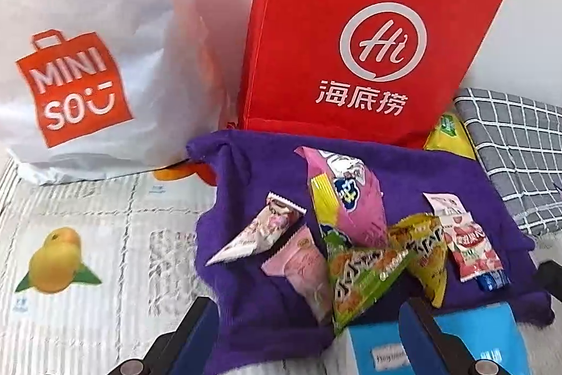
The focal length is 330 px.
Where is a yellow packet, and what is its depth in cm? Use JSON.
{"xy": [426, 259], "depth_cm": 26.5}
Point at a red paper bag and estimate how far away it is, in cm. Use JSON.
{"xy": [368, 26], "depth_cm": 24.1}
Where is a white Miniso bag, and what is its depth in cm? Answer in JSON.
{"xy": [71, 36], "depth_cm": 15.3}
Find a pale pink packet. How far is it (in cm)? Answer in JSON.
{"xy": [304, 270], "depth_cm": 24.2}
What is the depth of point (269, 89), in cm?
28.3
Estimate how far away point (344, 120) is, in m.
0.327
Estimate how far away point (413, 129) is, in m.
0.349
